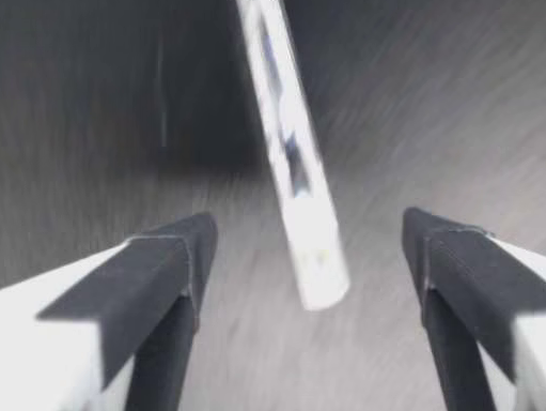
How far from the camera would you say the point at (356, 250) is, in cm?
22.1 cm.
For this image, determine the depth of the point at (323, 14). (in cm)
19.9 cm.
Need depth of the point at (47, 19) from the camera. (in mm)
194 mm.
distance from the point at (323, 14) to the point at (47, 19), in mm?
78 mm.
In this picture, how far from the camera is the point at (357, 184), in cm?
21.5 cm.
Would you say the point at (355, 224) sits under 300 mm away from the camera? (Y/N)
Y.
